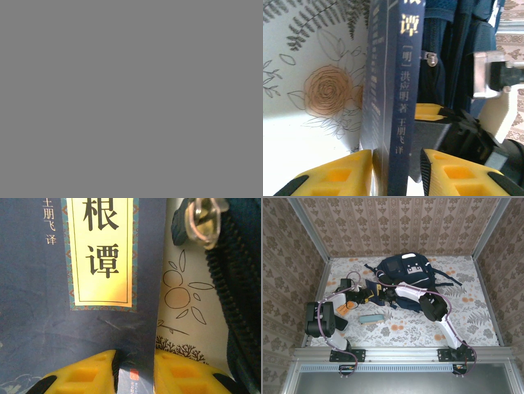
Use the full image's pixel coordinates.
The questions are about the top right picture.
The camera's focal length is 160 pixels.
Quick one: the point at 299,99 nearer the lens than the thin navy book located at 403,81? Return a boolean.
false
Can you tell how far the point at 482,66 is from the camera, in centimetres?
12.4 cm
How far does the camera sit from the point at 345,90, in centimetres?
13.4 cm
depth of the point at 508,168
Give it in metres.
0.130 m
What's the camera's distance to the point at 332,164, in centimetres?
7.1 cm
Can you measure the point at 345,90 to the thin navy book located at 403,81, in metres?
0.090 m
